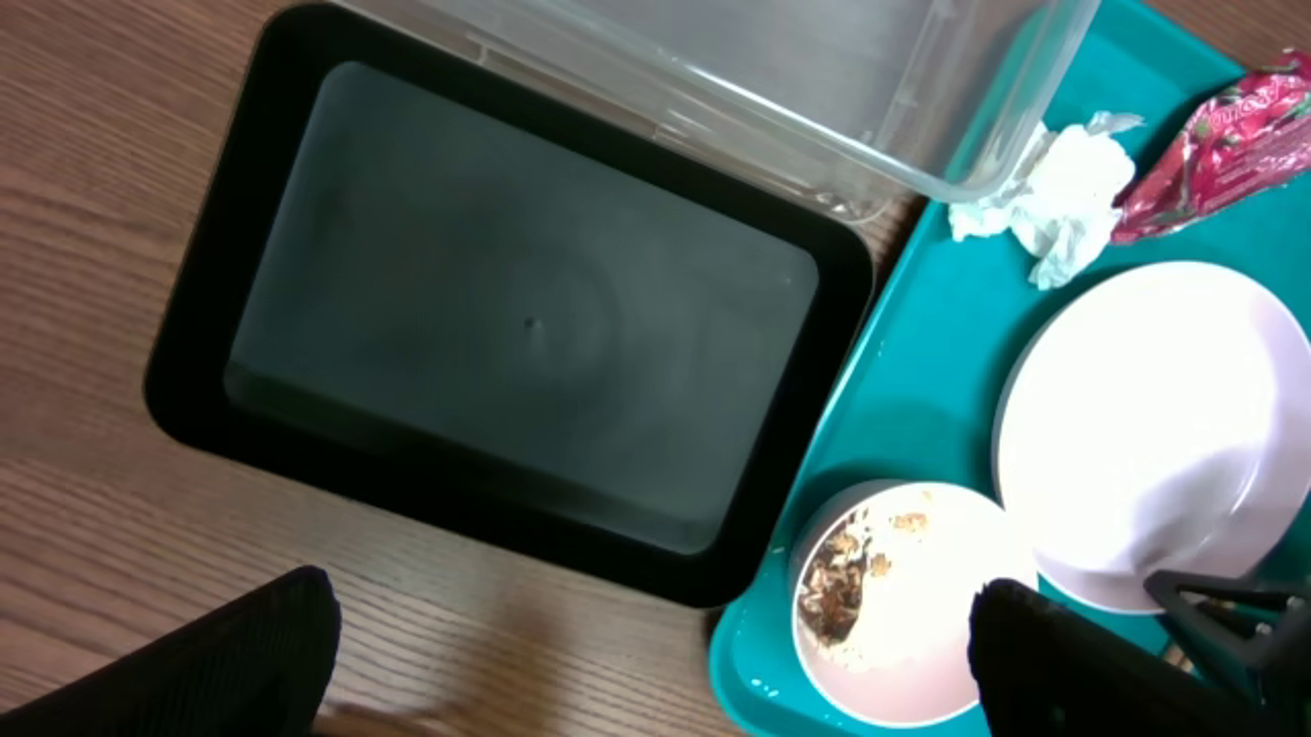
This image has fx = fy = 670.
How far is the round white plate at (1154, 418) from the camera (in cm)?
36.0
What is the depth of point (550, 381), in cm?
32.1
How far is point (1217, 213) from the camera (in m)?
0.353
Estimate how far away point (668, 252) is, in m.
0.320
